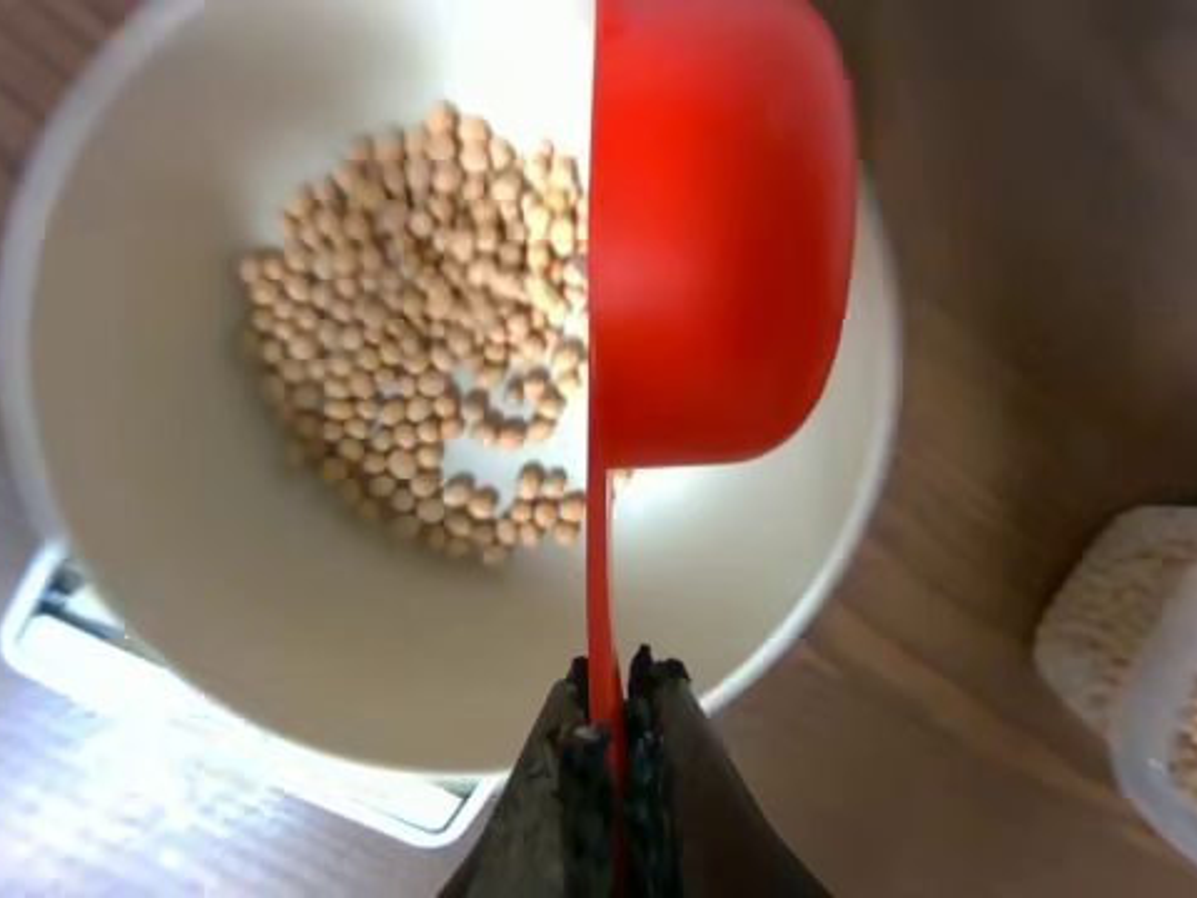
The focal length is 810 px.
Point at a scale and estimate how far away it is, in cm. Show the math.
Position in the image: (68, 647)
Edge pixels: (15, 597), (462, 834)
Span in the image = √((462 − 15)² + (834 − 597)²) = 506 px
Real span ≈ 15.2 cm
Depth = focal length × real span ÷ span in the image = 810 × 15.2 ÷ 506 = 24.3 cm
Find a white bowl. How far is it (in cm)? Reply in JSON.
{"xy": [385, 649], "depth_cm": 19.4}
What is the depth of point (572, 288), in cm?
21.1
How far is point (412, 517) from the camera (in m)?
0.22
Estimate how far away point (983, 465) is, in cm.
29.3
